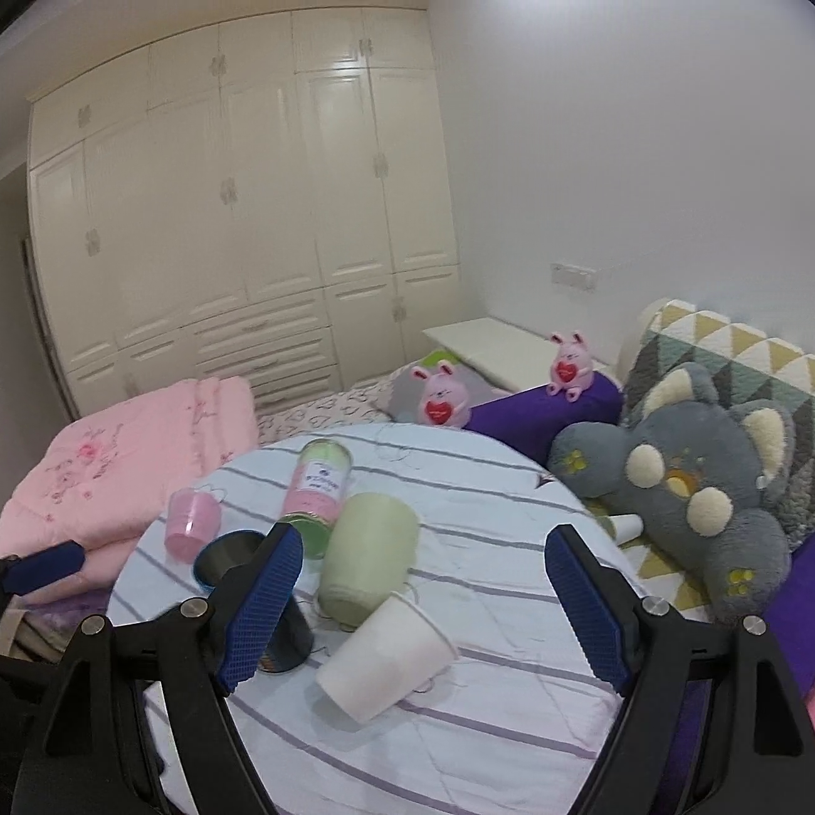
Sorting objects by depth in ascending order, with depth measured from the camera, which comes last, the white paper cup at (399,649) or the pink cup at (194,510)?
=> The pink cup.
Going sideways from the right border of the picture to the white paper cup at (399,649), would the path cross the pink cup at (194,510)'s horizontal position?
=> No.
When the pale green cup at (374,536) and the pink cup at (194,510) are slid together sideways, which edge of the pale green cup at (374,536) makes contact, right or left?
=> Left.
